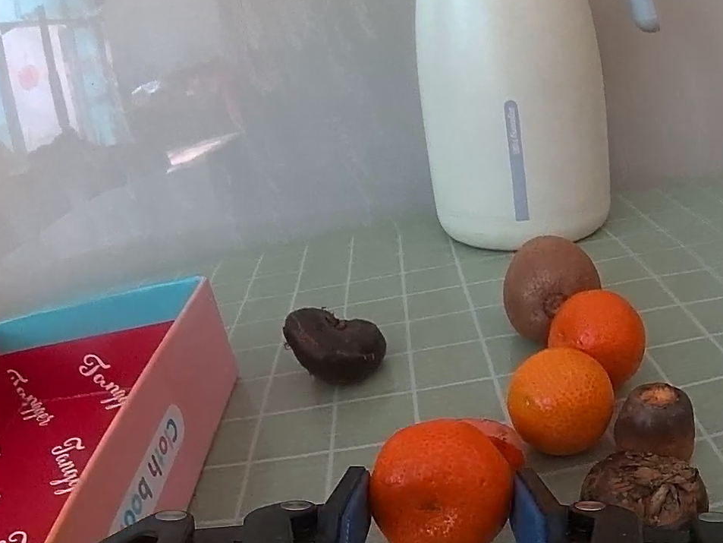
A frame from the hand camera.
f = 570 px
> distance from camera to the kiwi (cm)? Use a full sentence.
From where the picture was taken, the kiwi is about 24.4 cm away.
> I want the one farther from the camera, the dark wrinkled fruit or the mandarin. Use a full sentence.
As for the dark wrinkled fruit and the mandarin, the farther away is the dark wrinkled fruit.
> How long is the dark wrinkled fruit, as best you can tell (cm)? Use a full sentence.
End to end, the dark wrinkled fruit spans about 4.8 cm.
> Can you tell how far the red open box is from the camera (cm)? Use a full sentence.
From the lens, the red open box is about 26.3 cm away.
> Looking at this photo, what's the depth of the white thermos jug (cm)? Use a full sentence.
The camera sees the white thermos jug at a depth of 31.0 cm.
